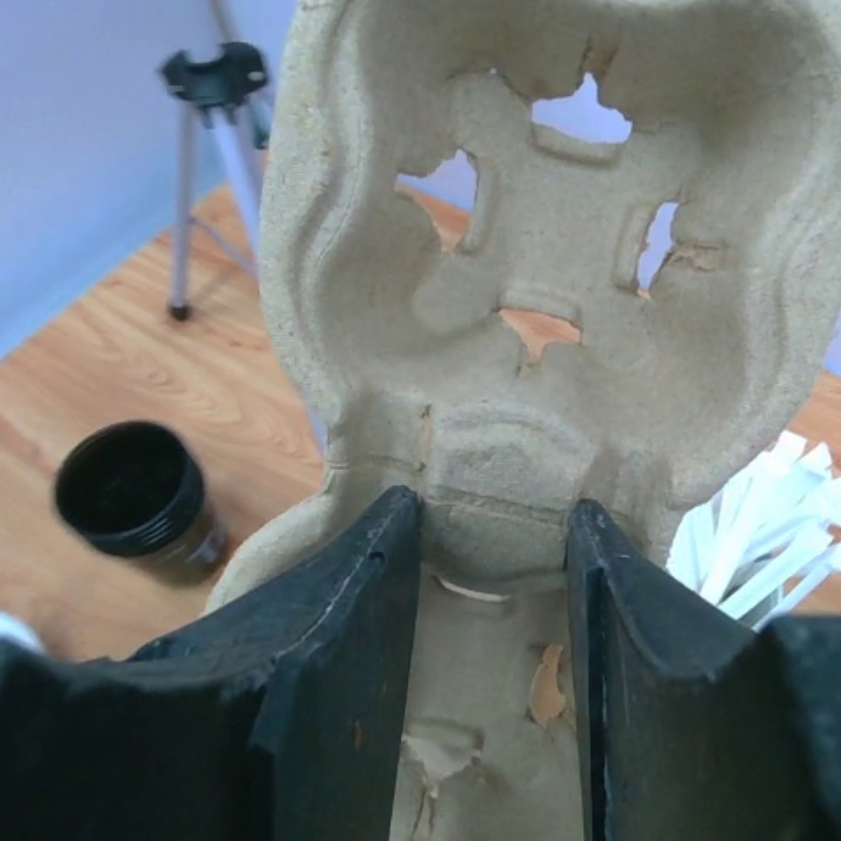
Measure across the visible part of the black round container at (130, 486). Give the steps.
True span ≈ 8.5 cm
Edge pixels: (101, 551), (193, 460)
Apparent span = √((193 - 101)² + (551 - 460)²) = 129 px
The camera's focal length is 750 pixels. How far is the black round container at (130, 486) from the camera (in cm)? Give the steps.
Depth = focal length × true span / apparent span = 750 × 8.5 / 129 = 49.4 cm
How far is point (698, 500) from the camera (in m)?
0.146
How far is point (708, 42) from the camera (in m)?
0.141
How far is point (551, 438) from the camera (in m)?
0.144
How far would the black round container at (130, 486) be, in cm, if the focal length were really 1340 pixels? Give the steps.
Depth = focal length × true span / apparent span = 1340 × 8.5 / 129 = 88.3 cm
